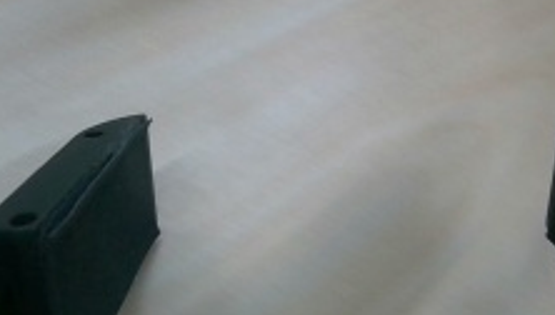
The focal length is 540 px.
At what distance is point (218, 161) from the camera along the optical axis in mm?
119

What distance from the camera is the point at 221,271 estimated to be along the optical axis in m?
0.11

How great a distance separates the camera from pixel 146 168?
0.09 m

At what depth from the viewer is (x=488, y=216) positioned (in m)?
0.13

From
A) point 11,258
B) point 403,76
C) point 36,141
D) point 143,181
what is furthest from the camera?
point 403,76

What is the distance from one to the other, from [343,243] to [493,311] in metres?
0.04

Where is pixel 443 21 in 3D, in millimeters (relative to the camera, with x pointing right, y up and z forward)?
(48, 39, 151)

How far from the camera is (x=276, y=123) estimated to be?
0.12 m

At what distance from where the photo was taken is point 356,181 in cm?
12.4

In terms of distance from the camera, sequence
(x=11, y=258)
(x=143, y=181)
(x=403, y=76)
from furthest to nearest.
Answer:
1. (x=403, y=76)
2. (x=143, y=181)
3. (x=11, y=258)

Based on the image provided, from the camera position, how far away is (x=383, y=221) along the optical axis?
12.1cm

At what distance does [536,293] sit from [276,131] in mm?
70

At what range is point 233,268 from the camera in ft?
0.36

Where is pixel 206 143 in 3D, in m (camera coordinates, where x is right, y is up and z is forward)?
(-0.015, 0.003, 0.120)

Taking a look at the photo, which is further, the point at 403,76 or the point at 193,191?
the point at 403,76

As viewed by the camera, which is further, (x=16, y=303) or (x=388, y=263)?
(x=388, y=263)

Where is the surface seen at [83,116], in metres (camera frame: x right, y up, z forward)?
(-0.041, 0.009, 0.116)

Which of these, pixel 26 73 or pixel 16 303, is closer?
pixel 16 303

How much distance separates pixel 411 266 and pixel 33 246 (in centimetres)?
8.0

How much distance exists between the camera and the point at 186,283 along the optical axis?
108 millimetres

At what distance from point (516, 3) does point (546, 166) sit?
0.183ft

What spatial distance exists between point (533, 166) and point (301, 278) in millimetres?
69

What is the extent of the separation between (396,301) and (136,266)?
53 millimetres
